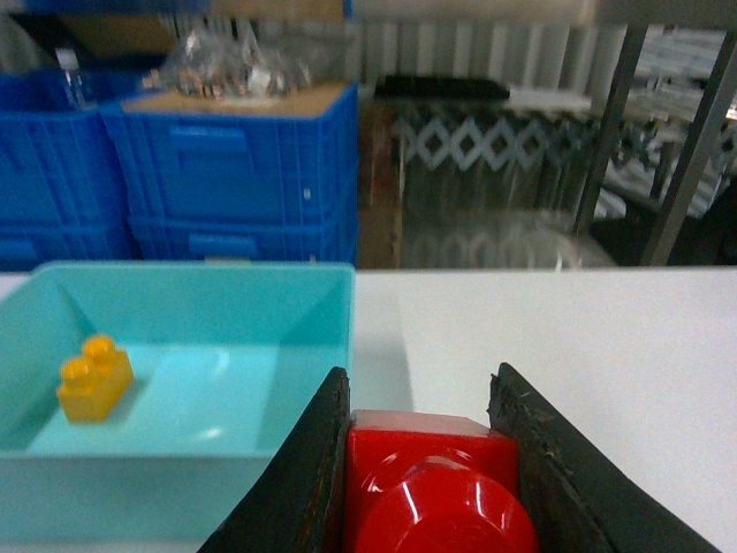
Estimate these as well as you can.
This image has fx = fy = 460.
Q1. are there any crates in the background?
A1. Yes, there are crates at the back left.

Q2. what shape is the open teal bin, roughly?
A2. rectangular, like an open box

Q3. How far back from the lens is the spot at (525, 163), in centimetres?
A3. 156.0 centimeters

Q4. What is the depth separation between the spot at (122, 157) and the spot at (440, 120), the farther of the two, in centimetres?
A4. 82.1 centimeters

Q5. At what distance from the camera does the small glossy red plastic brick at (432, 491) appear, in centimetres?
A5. 6.8 centimeters

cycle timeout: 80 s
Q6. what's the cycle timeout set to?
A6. 80 s

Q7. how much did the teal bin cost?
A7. can't tell from a photo

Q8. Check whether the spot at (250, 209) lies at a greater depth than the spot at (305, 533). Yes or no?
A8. Yes

